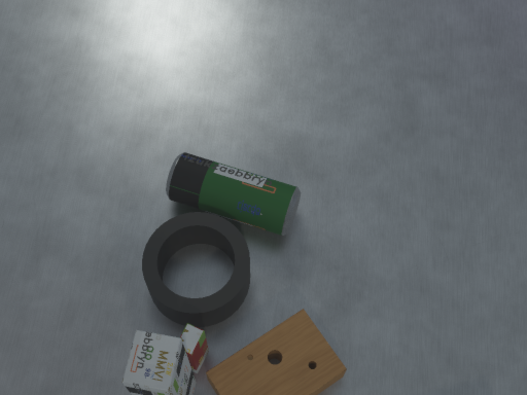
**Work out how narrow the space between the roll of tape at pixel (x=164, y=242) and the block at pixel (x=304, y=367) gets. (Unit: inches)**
1.6

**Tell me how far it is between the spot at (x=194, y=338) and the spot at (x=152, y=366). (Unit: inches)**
4.0

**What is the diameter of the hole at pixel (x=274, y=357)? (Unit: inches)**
0.6

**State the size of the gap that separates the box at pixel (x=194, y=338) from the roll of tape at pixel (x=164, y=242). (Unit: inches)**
0.7

